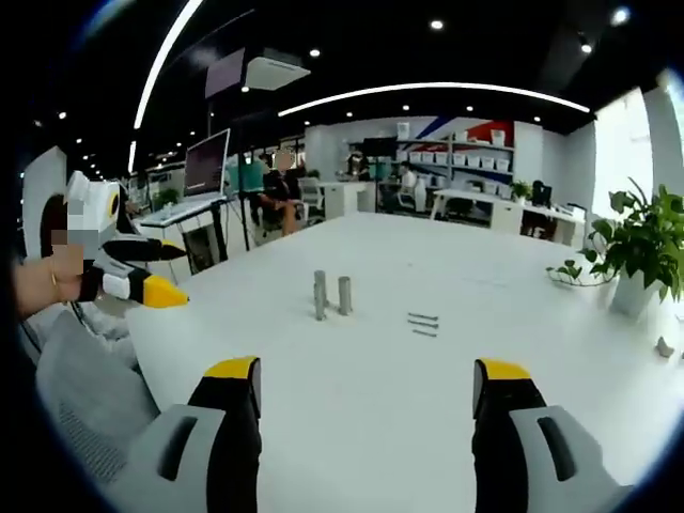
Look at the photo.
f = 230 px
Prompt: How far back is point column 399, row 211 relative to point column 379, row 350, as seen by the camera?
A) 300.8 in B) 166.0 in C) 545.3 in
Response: B)

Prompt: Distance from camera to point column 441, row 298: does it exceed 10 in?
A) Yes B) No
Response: A)

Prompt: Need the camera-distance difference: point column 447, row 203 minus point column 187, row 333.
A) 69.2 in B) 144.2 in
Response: B)

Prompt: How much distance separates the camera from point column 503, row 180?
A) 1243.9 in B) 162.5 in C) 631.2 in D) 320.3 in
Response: B)

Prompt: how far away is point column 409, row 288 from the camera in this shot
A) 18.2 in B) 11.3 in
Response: A)

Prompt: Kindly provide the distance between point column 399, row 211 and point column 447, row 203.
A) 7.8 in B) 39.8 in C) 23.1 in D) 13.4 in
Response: B)

